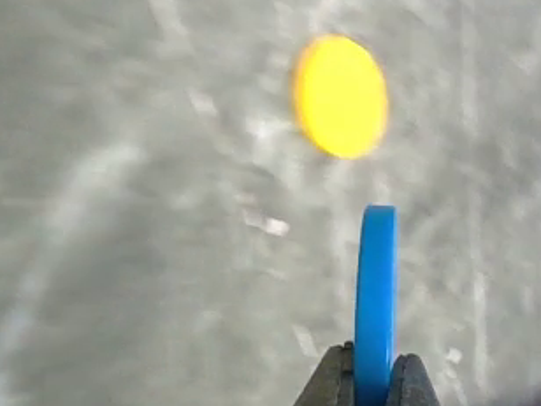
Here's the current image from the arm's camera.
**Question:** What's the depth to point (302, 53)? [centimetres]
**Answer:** It's roughly 32.1 cm from the lens.

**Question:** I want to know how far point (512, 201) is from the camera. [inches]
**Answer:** It's roughly 16.8 in from the lens.

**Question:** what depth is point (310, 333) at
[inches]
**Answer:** Maybe 12.8 in.

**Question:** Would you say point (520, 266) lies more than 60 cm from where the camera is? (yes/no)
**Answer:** No

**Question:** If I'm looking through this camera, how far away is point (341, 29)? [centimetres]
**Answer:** Its depth is about 33.5 cm.

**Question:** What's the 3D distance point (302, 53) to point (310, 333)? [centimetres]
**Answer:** approx 11.7 cm

